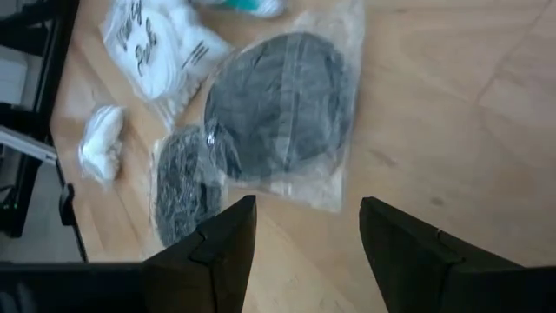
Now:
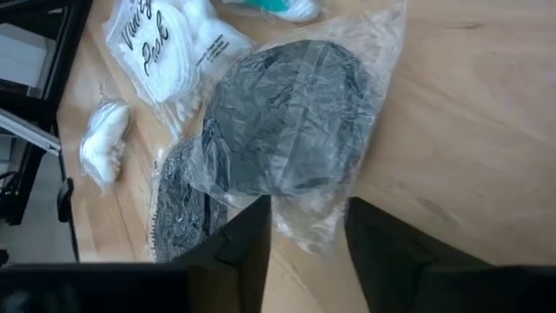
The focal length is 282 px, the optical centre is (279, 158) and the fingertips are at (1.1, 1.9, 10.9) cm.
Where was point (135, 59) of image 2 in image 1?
[130, 60]
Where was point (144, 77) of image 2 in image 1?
[138, 76]
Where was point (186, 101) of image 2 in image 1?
[176, 97]
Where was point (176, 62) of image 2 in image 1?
[165, 64]
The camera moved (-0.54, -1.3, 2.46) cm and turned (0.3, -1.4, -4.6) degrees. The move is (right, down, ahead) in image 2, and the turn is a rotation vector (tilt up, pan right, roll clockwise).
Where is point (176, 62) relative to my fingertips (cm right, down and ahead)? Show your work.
Match in image 1: (165, 64)
Lens distortion: small
Without the rotation = (165, 64) rotated by (-0.3, 1.4, 4.6) degrees = (181, 58)
Disparity in x = 181 - 176 = 5 px, too small to triangulate
Depth by eye: about 16.8 cm
Right of the camera = (x - centre x) * depth / focal length = (176 - 279) * 16.8 / 282 = -6.1 cm
Down from the camera = (y - centre y) * depth / focal length = (62 - 158) * 16.8 / 282 = -5.7 cm
From the fingertips = (right, down, depth) - fingertips = (-6.1, -5.7, 16.8) - (1.1, 1.9, 10.9) = (-7.2, -7.6, 5.9) cm
Would closing now pinch that exact spot? no
